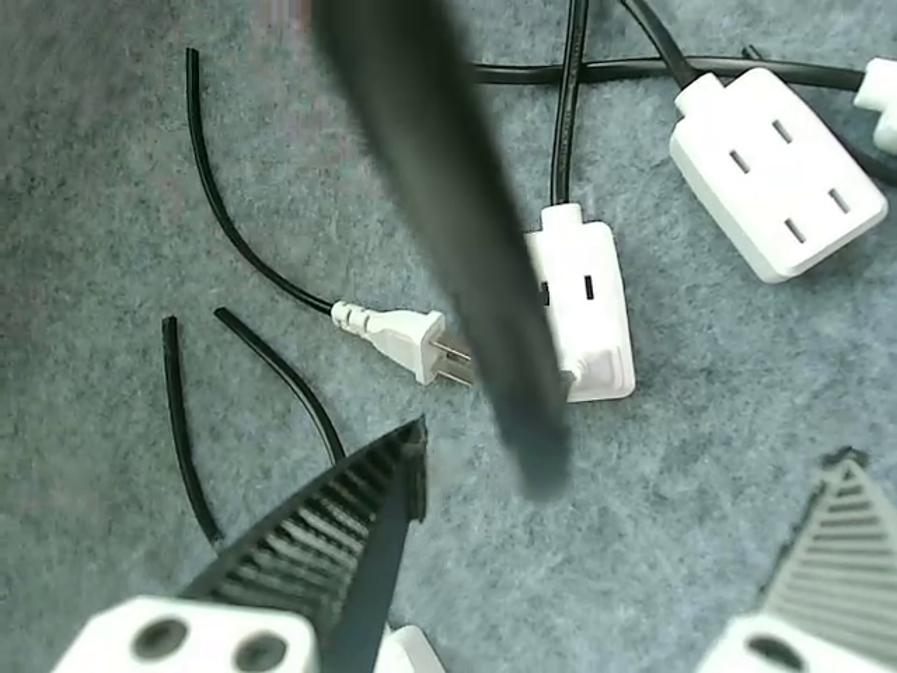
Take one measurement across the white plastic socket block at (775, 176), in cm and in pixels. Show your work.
Actual size ≈ 5.5 cm
Opposite edges: (700, 78), (833, 252)
Apparent size = √((833 − 700)² + (252 − 78)²) = 219 px
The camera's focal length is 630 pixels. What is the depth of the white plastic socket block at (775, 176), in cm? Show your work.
Distance from the camera = focal length × actual size / apparent size = 630 × 5.5 / 219 = 15.8 cm
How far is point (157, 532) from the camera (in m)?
0.25
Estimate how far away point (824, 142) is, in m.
0.15
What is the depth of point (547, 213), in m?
0.18
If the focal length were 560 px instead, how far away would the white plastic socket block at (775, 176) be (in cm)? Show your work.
Distance from the camera = focal length × actual size / apparent size = 560 × 5.5 / 219 = 14.1 cm
